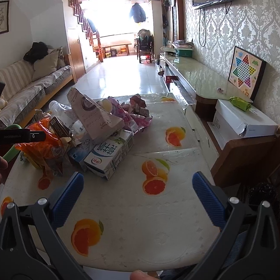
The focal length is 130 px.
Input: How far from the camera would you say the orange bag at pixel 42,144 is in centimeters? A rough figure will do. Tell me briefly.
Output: The z-distance from the camera to the orange bag at pixel 42,144 is 20cm.
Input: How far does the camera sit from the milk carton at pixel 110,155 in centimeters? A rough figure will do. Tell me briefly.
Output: The depth of the milk carton at pixel 110,155 is 24cm.
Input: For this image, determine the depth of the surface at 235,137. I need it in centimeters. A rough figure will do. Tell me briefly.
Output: The camera is separated from the surface at 235,137 by 42cm.
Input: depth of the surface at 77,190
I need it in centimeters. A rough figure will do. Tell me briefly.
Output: The surface at 77,190 appears at a camera distance of 9cm.
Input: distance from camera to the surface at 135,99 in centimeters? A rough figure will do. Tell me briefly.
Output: The surface at 135,99 appears at a camera distance of 35cm.
